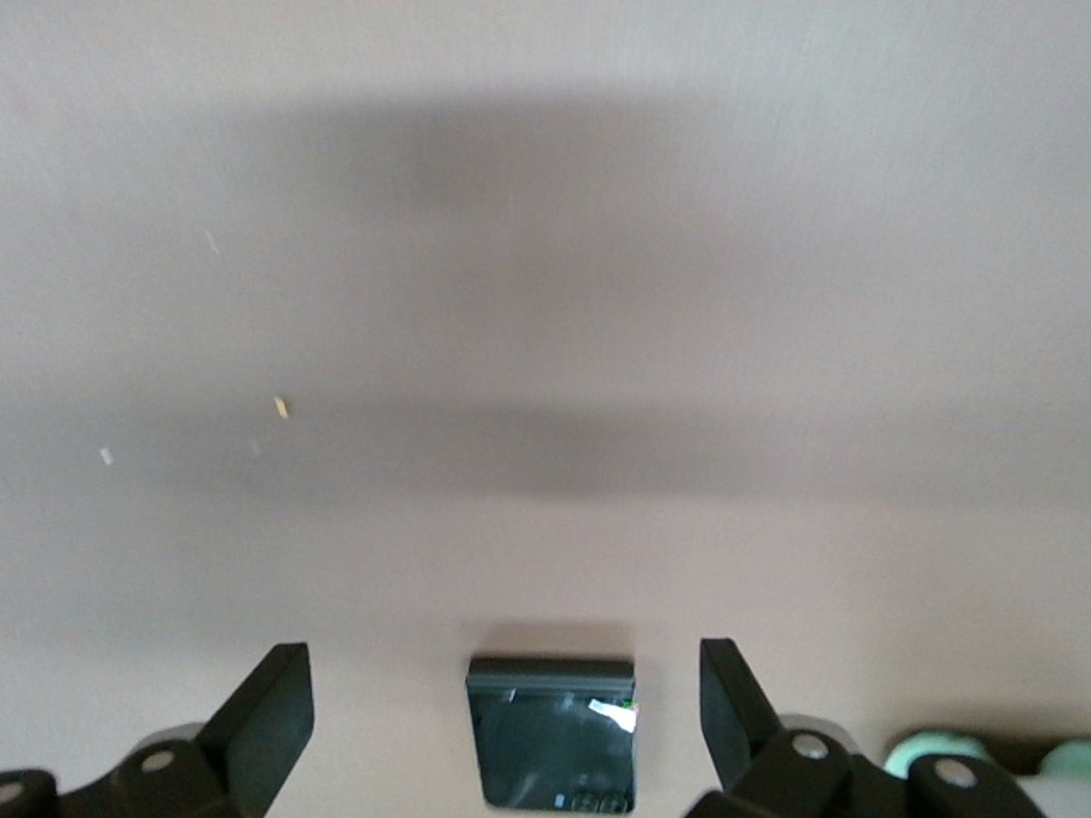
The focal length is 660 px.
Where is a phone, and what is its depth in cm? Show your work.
Position in the image: (553, 731)
Edge pixels: (475, 733), (633, 736)
Span in the image = sqrt((633 - 475)**2 + (736 - 733)**2) = 158 px
Physical span ~ 7.0 cm
Distance from the camera = focal length * physical span / span in the image = 660 * 7.0 / 158 = 29.2 cm
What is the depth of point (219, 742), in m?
0.113
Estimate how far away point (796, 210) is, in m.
0.204
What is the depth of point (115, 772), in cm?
10.2
